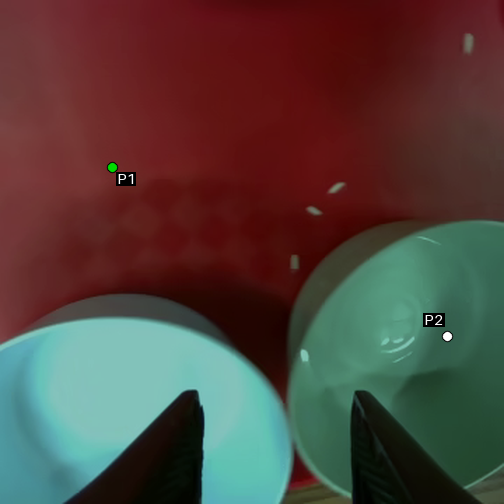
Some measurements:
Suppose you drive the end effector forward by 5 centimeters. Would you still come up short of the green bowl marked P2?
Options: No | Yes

Yes

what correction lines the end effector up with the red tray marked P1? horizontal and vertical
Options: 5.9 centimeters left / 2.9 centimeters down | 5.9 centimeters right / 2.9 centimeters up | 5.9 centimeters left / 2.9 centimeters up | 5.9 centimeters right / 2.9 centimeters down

5.9 centimeters left / 2.9 centimeters up

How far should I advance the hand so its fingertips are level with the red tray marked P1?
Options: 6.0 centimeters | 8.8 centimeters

8.8 centimeters

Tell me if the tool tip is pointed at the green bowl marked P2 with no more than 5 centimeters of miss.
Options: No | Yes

No

